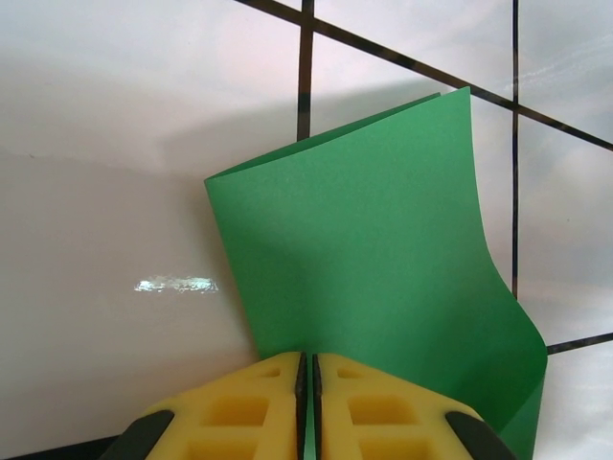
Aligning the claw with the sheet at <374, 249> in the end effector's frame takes 17 millimetres to the right and 22 millimetres up.
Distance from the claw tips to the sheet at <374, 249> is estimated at 36 millimetres.
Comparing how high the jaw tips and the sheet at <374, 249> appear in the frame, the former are lower.
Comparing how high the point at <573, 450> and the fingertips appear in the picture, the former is lower.
